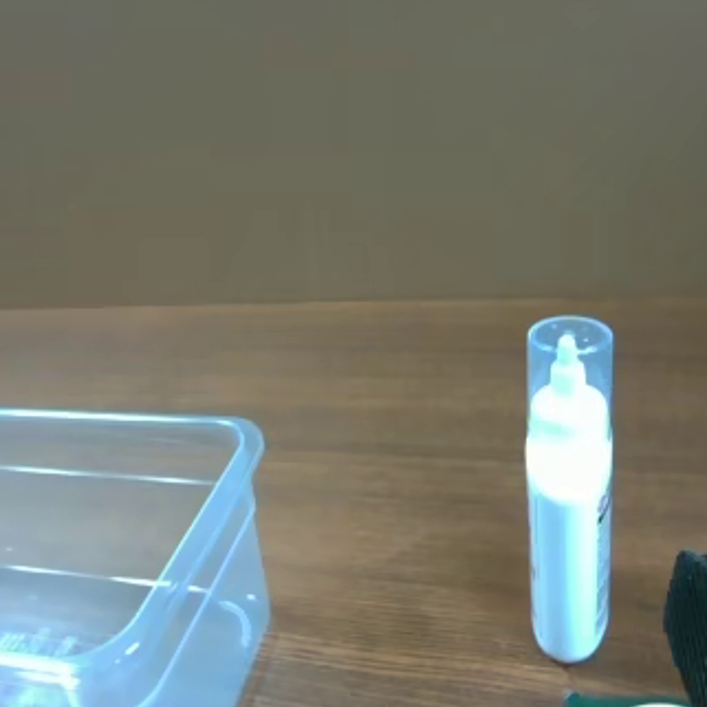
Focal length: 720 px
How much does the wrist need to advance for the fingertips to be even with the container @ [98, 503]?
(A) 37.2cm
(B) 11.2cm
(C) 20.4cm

C

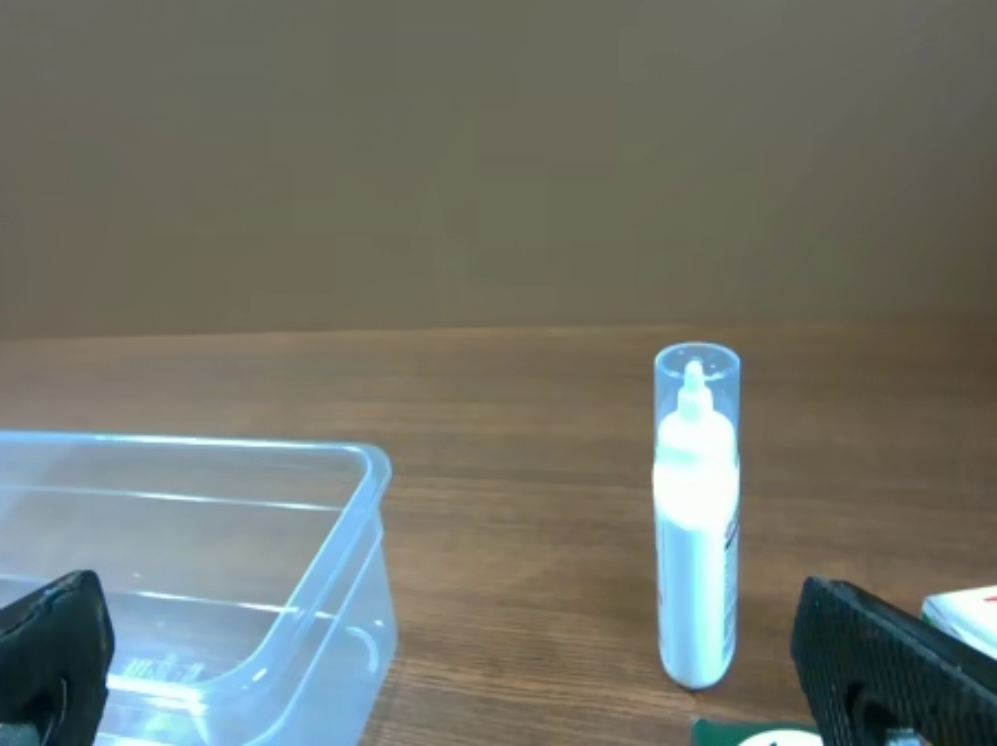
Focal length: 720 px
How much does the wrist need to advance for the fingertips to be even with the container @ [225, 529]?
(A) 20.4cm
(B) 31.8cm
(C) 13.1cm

A

